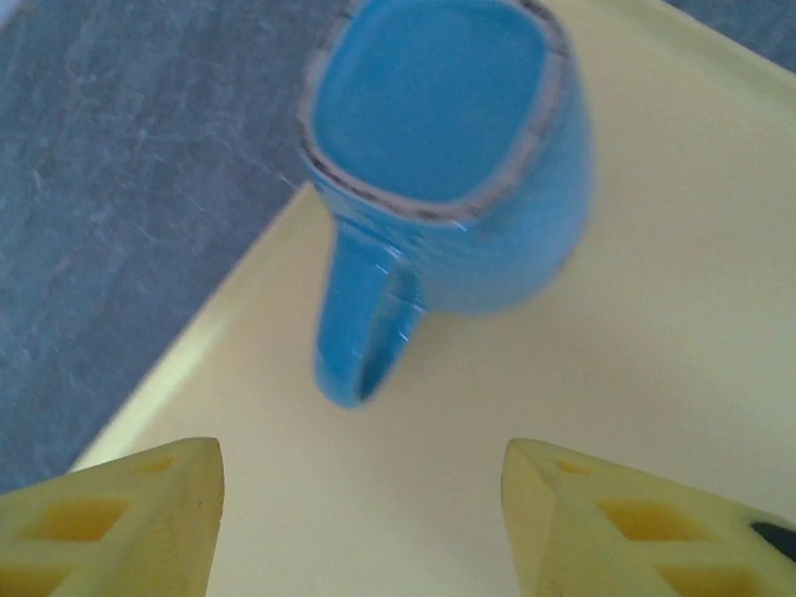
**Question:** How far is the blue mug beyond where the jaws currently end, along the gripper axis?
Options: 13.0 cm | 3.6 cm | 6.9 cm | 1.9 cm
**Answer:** 3.6 cm

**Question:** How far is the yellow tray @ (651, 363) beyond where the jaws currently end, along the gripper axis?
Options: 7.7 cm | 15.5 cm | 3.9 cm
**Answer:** 7.7 cm

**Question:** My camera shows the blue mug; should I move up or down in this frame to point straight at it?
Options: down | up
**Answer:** up

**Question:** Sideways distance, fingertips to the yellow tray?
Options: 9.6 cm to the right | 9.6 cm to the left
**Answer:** 9.6 cm to the right

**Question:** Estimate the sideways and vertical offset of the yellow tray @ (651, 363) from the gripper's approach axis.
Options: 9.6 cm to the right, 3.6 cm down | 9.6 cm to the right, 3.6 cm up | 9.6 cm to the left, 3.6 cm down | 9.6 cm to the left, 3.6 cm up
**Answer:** 9.6 cm to the right, 3.6 cm down

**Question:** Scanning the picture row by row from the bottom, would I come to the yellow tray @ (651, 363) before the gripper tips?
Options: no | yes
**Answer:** no

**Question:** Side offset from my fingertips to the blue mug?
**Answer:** 1.5 cm to the right

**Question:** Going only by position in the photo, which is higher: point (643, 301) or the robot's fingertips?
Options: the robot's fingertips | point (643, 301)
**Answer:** point (643, 301)

